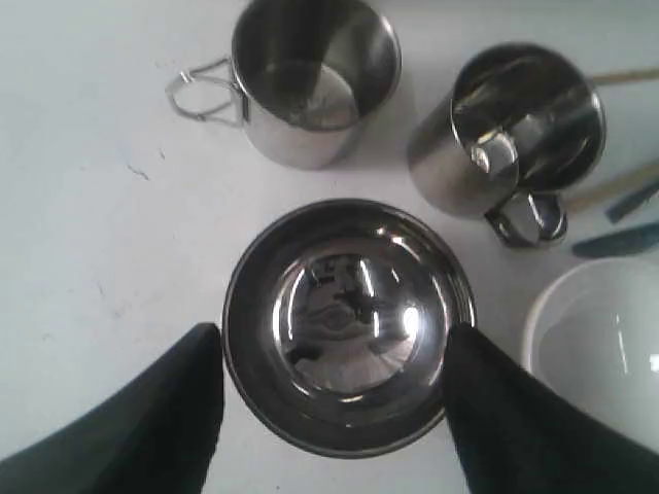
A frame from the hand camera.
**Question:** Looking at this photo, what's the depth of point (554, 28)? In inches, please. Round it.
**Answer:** 15

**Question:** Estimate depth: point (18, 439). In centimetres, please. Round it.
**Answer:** 25

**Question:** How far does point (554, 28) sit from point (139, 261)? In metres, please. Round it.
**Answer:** 0.33

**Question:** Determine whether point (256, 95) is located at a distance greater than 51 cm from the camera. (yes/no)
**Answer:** No.

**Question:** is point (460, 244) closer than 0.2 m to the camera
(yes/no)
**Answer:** No.

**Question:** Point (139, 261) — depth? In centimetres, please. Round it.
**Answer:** 28

